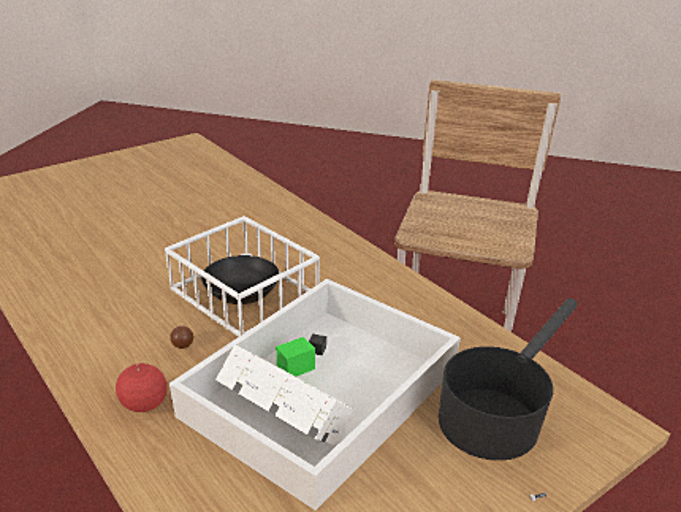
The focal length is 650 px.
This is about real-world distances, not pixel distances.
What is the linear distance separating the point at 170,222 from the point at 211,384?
0.660 metres

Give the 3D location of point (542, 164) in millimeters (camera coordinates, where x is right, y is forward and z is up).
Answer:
(679, 2249, 303)

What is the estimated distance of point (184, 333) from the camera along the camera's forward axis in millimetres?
1180

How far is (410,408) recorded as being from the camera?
1.054 metres

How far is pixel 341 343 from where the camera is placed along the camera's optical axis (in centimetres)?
122.3

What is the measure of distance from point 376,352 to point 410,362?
0.068 meters

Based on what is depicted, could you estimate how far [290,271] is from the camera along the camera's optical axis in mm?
1255

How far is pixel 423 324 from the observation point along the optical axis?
1161 mm

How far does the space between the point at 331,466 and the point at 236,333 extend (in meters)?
0.420

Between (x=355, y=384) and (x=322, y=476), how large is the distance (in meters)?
0.270

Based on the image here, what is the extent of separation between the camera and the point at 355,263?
4.856 feet

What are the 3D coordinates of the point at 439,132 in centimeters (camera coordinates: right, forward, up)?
(33.9, 230.7, 41.7)

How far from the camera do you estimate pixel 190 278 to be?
54.78 inches

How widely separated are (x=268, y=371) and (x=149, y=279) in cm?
50.9

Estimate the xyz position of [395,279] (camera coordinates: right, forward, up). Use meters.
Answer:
(0.119, 1.426, -0.054)

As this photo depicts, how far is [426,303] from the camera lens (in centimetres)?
135.0

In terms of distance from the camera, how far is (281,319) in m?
1.181

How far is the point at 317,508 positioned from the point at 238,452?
154 millimetres
